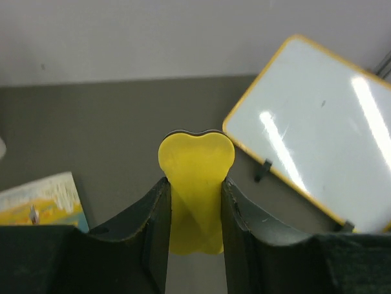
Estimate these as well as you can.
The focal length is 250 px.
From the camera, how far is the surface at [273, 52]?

59.6 centimetres

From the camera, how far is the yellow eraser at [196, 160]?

13.1 centimetres

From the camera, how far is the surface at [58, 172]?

37.7 centimetres

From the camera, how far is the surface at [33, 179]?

36.5 centimetres

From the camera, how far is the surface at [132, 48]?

49.0 centimetres

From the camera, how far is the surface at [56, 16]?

40.8 centimetres

